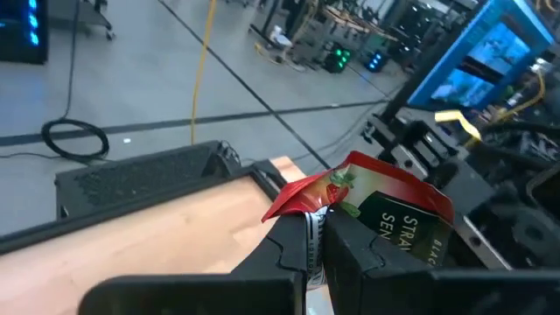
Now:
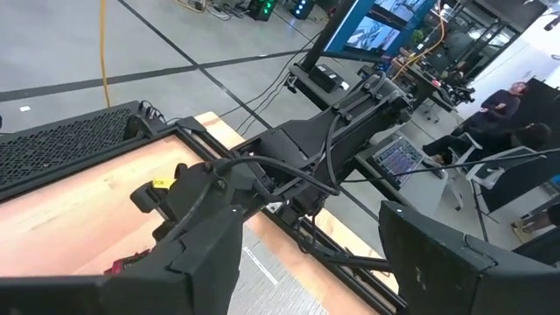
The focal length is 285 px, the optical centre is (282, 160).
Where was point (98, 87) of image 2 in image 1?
[186, 126]
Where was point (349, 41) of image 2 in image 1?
[435, 93]
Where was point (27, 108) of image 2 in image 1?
[129, 141]
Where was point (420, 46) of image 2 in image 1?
[512, 102]
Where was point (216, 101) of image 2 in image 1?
[287, 146]
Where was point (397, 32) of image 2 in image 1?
[491, 86]
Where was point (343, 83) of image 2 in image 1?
[425, 136]
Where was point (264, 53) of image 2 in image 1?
[336, 104]
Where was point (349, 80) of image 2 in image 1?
[432, 133]
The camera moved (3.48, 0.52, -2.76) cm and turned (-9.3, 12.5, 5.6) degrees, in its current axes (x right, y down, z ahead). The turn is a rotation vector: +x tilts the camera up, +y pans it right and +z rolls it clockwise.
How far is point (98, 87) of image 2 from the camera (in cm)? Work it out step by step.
Match in image 1: (186, 126)
Lens distortion: small
With the camera's turn undone = (186, 126) rotated by (9.3, -12.5, -5.6) degrees = (99, 85)
Disparity in y = 85 - 87 = -2 px, too small to triangulate
Estimated depth: about 191.8 cm
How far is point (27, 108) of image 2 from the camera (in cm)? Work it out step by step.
Match in image 1: (129, 141)
Lens distortion: small
With the camera's turn undone = (129, 141) rotated by (9.3, -12.5, -5.6) degrees = (28, 108)
Disparity in x = 28 - 27 = 1 px, too small to triangulate
Estimated depth: about 154.2 cm
